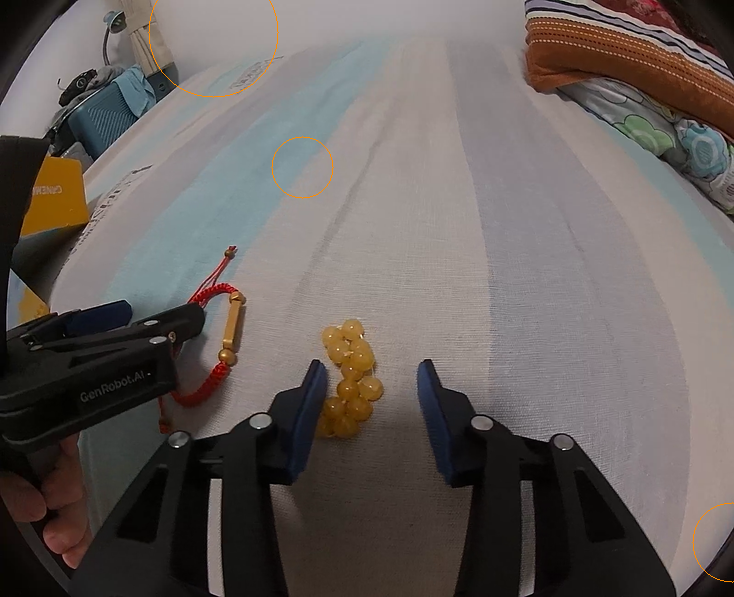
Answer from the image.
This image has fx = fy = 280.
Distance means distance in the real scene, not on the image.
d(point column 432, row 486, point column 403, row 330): 2.8 in
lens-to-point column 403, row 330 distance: 5.1 in
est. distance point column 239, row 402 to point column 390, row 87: 18.4 in
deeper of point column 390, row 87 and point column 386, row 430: Point column 390, row 87
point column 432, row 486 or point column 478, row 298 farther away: Point column 478, row 298
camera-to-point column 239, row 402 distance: 4.5 in
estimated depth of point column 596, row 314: 4.9 in
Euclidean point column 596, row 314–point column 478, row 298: 3.0 in
